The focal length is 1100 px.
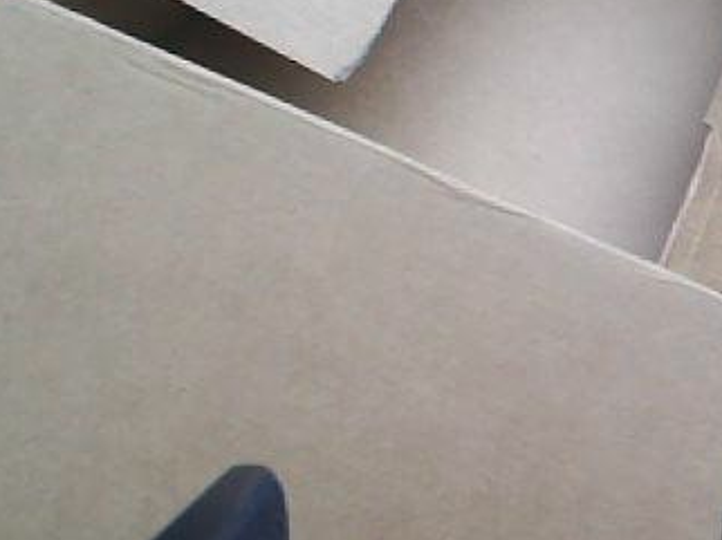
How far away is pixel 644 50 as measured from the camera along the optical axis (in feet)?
1.372

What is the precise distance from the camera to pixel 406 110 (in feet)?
1.353

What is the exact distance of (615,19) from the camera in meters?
0.424

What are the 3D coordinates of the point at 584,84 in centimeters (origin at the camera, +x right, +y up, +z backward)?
(8.5, 7.1, -41.4)

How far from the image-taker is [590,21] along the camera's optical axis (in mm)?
424

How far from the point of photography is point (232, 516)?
106 millimetres

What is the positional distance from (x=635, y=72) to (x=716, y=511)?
0.743ft

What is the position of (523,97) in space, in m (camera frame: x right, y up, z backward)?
(0.061, 0.065, -0.413)

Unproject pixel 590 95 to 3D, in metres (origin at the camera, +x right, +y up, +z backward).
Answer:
(0.087, 0.066, -0.412)

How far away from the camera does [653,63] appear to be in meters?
0.416

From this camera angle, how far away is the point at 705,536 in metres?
0.229

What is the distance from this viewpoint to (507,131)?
408mm

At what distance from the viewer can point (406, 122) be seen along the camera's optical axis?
1.348 feet
